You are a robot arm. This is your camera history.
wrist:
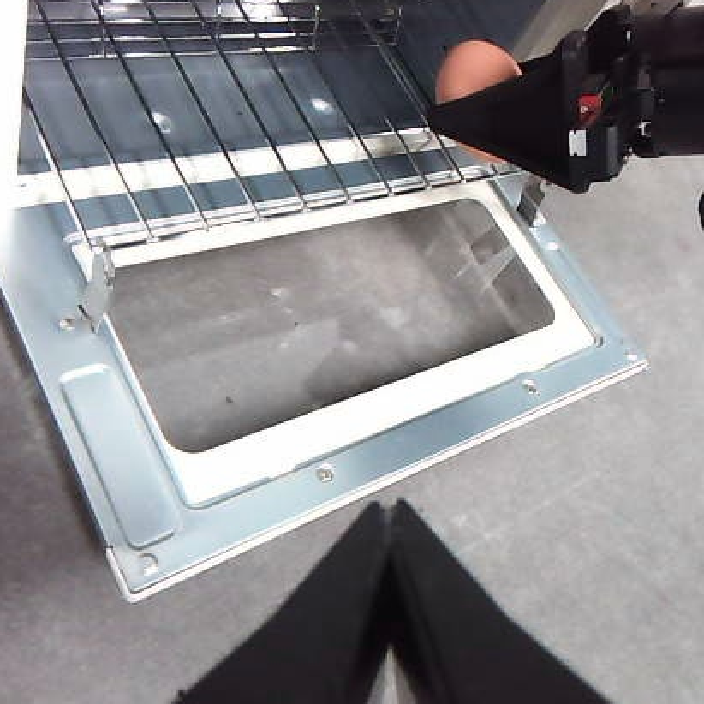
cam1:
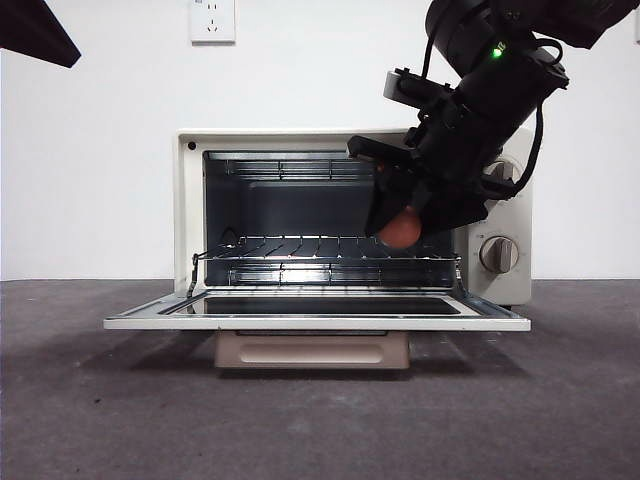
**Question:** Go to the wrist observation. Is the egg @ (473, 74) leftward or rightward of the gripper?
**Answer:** right

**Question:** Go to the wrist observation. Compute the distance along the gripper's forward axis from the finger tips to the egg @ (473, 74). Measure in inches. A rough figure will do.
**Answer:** 11 in

